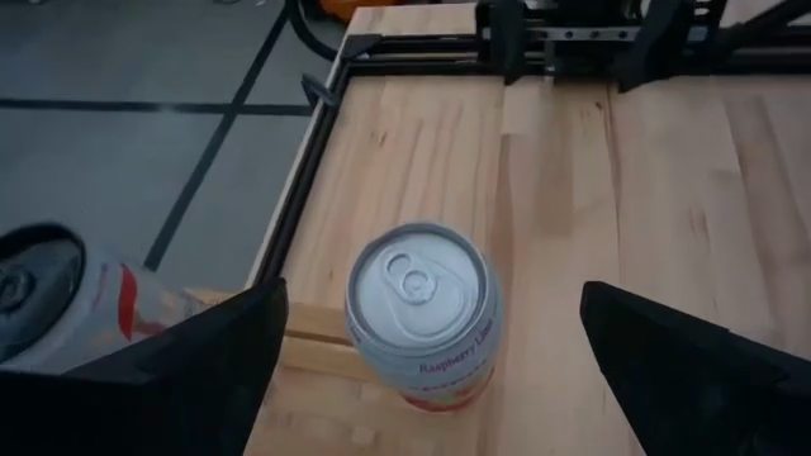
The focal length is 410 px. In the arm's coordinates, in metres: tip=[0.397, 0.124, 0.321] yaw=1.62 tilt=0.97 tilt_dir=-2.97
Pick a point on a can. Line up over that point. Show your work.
Can: at (423, 290)
Spot straight below the gripper: (458, 357)
Error right in the image ≈ -0.011 m
Error up in the image ≈ 0.023 m
Image right, in the arm's axes = (cos(yaw), sin(yaw)) = (cos(1.62), sin(1.62)) = (-0.049, 0.999)
Image up, in the arm's axes = (-sin(yaw), cos(yaw)) = (-0.999, -0.049)
Move = error right × image right + error up × image up = -0.011 × (-0.049, 0.999) + 0.023 × (-0.999, -0.049) = (-0.022, -0.012) m
Goal = tip + move = (0.397, 0.124) + (-0.022, -0.012) = (0.375, 0.112) m
Distance to move = √((-0.022)² + (-0.012)²) = 0.025 m
Lined up before the move (within 0.02 m)? 0.025 ≥ 0.02, so no
